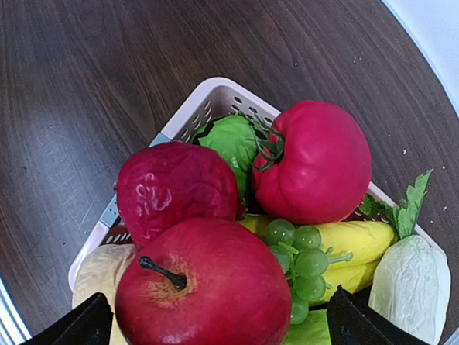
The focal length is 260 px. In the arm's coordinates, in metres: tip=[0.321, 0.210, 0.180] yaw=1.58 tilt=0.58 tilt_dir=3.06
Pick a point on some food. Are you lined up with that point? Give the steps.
Food: pixel (196, 288)
Going straight down, the gripper lands at: (219, 311)
Offset right in the picture ~ -0.009 m
Offset up in the picture ~ 0.012 m
Picture right, in the arm's axes = (cos(yaw), sin(yaw)) = (cos(1.58), sin(1.58)) = (-0.009, 1.000)
Picture up, in the arm's axes = (-sin(yaw), cos(yaw)) = (-1.000, -0.009)
Move = offset right * picture right + offset up * picture up = -0.009 * (-0.009, 1.000) + 0.012 * (-1.000, -0.009) = (-0.012, -0.009) m
Goal = tip + move = (0.321, 0.210) + (-0.012, -0.009) = (0.309, 0.201) m
Length of the move = sqrt((-0.012)**2 + (-0.009)**2) = 0.015 m
Lined up (within 0.02 m)? 0.015 < 0.02, so yes
